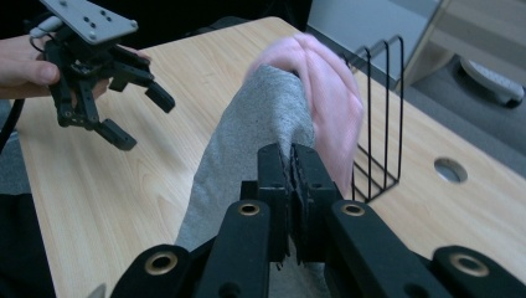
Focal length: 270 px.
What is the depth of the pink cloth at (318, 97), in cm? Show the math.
Actual size ≈ 12.2 cm
Opposite edges: (274, 43), (356, 145)
Size in the image = sqrt((356 - 274)^2 + (145 - 43)^2) = 131 px
Depth = focal length * actual size / size in the image = 270 * 12.2 / 131 = 25.1 cm
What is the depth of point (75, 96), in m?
0.281
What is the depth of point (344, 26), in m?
1.604
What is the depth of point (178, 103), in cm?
46.6
